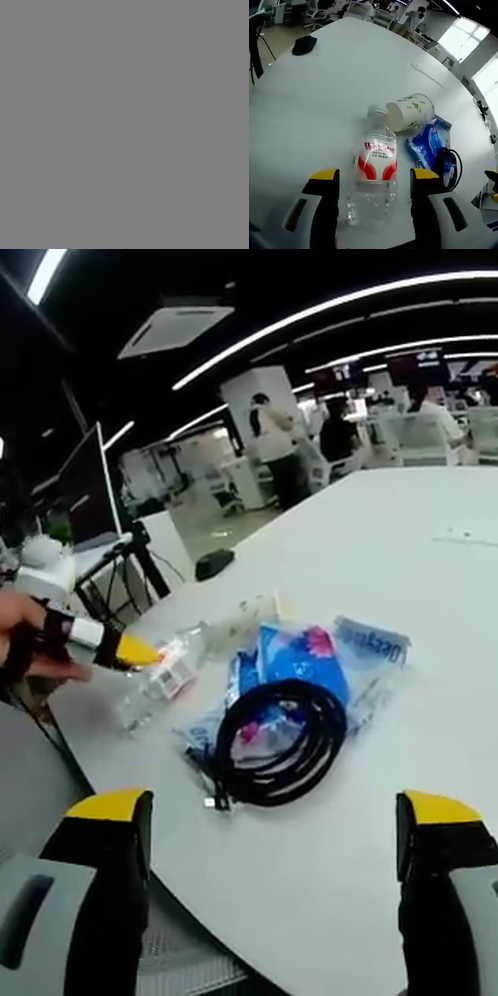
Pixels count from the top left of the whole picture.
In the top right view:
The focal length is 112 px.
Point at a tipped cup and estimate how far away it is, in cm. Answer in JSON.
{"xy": [410, 112], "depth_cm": 17.7}
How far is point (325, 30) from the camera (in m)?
0.327
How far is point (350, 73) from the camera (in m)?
0.242
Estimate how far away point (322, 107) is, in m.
0.175
